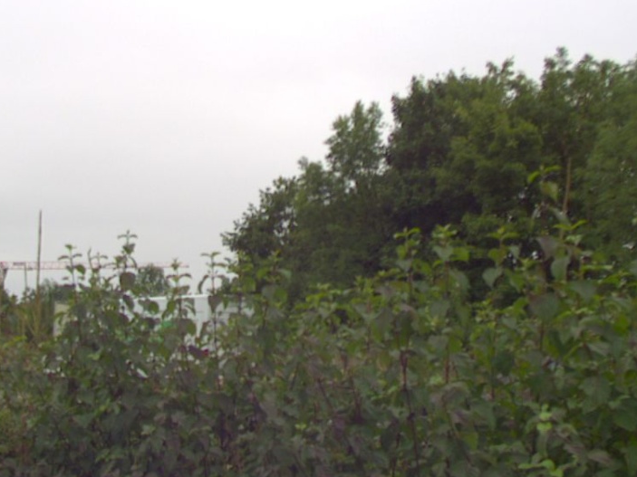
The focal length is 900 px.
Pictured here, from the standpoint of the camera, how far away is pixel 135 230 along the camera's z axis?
3.68m

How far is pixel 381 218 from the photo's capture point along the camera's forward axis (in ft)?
118

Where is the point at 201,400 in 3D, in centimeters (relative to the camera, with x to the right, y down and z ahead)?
(-46, 63, 355)

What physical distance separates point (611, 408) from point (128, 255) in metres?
1.94

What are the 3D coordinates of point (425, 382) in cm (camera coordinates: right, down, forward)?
(34, 45, 297)

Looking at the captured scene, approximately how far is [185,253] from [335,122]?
35095mm

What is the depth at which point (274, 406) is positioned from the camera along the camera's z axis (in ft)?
11.5

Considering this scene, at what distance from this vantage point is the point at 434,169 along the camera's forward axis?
3597 cm

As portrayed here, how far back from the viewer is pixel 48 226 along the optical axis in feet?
13.1

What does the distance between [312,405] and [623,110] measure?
98.6 ft

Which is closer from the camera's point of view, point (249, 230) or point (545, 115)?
point (545, 115)

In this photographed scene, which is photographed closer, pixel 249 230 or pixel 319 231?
pixel 319 231

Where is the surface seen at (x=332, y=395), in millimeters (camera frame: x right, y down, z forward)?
(41, 514, 3045)

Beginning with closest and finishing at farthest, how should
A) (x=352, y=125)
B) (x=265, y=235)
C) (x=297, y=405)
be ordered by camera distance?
(x=297, y=405)
(x=352, y=125)
(x=265, y=235)

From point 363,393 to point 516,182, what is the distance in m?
29.6

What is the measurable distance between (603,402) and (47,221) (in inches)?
93.7

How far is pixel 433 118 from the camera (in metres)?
36.6

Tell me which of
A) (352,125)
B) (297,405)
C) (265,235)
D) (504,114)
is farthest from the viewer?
(265,235)

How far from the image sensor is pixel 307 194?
1454 inches

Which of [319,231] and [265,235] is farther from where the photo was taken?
[265,235]

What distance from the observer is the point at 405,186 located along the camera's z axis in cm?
3610

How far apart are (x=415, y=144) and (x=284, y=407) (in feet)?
106

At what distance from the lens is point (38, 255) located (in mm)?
3862
